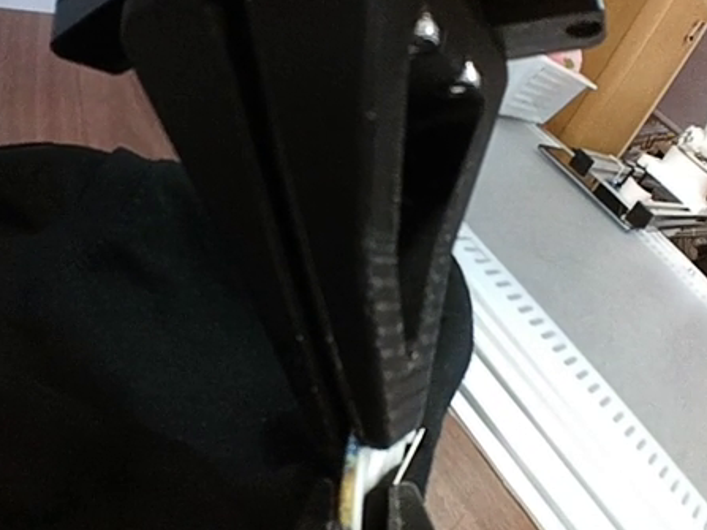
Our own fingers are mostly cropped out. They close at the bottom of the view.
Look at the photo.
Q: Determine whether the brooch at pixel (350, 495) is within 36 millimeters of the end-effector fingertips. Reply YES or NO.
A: YES
